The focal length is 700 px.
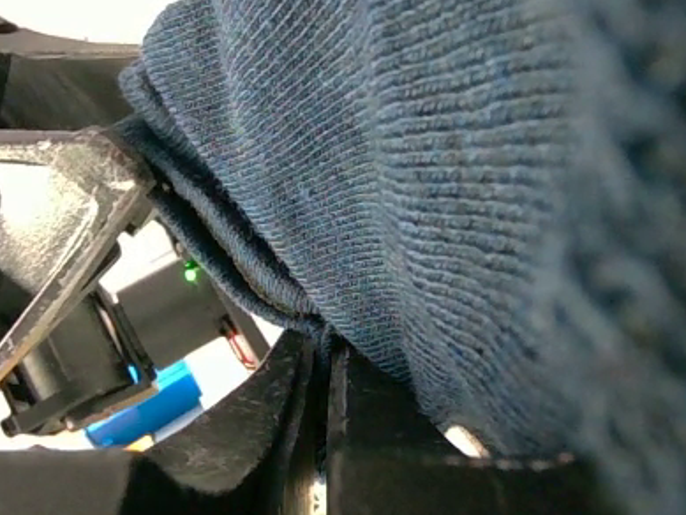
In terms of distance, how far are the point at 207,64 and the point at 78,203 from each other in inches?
1.60

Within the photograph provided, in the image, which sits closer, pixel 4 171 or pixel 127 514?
pixel 127 514

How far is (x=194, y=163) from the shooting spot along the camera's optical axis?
0.433 ft

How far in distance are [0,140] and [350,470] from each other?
0.128 meters

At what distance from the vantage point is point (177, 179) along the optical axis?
132 mm

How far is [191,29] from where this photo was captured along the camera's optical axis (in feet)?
0.396

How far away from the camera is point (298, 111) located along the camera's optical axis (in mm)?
104

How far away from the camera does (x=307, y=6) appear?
0.094m

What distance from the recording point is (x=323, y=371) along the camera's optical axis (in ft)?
0.378

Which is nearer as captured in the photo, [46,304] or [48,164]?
[48,164]

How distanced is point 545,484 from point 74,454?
0.076 feet

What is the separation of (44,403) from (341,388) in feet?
1.209

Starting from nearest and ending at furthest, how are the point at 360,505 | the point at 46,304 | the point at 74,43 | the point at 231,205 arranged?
1. the point at 360,505
2. the point at 231,205
3. the point at 46,304
4. the point at 74,43

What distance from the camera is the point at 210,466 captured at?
0.232ft

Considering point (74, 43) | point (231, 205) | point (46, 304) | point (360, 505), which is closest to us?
point (360, 505)

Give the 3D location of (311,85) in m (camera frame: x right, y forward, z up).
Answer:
(-0.005, 0.099, 0.025)

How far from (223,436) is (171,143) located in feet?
0.228

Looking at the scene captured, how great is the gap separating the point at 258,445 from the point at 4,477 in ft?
0.150

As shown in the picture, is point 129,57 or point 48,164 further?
point 129,57

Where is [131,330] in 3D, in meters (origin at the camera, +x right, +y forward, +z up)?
(-0.137, 0.454, -0.047)

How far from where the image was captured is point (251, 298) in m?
0.134

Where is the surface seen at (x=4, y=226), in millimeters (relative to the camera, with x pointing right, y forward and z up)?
(-74, 152, 7)

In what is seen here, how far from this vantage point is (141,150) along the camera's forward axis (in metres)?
0.135
